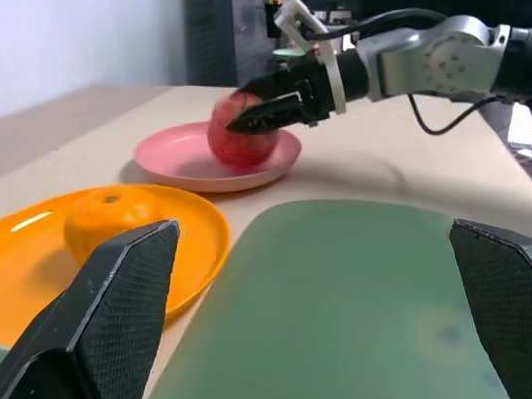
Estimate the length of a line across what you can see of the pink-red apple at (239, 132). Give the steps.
Real span ≈ 8.2 cm
Opposite edges: (221, 96), (256, 164)
Span in the image = √((256 - 221)² + (164 - 96)²) = 76 px
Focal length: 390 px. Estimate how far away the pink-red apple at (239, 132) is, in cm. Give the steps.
Distance = focal length · real span / span in the image = 390 · 8.2 / 76 = 42.1 cm
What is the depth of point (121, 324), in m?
0.069
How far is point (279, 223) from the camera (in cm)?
35.4
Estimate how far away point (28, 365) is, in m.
0.054
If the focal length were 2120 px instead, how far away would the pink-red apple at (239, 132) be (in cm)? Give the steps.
Distance = focal length · real span / span in the image = 2120 · 8.2 / 76 = 228.7 cm
